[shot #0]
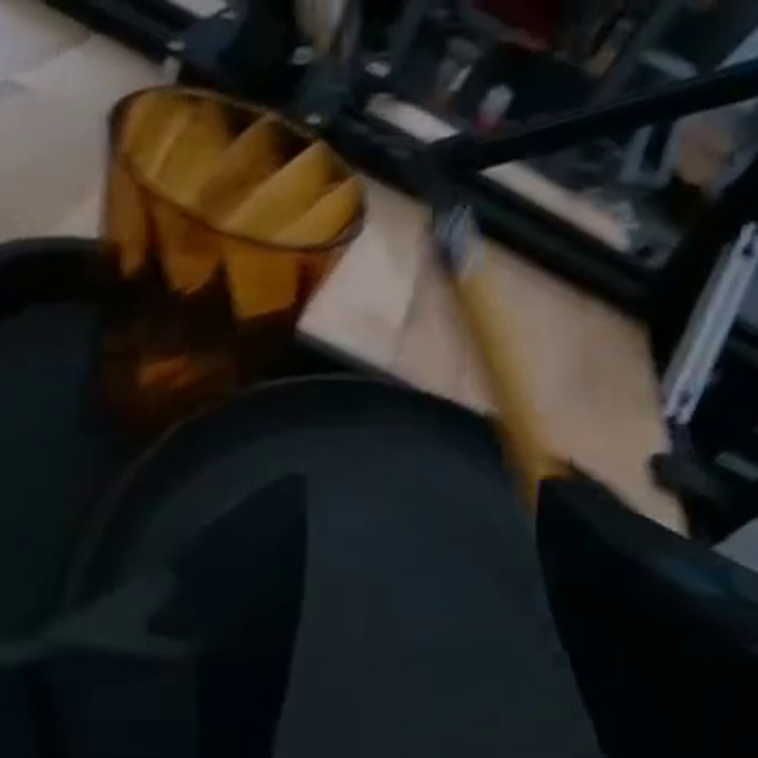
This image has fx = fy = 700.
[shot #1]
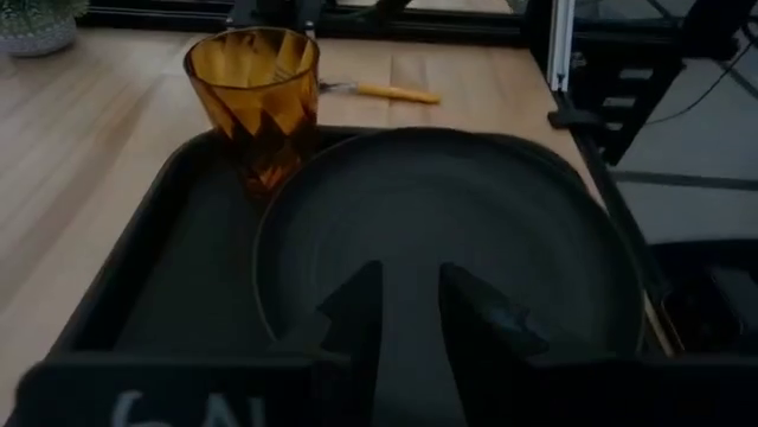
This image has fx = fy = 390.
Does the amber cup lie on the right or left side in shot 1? Left
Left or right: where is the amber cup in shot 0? Left
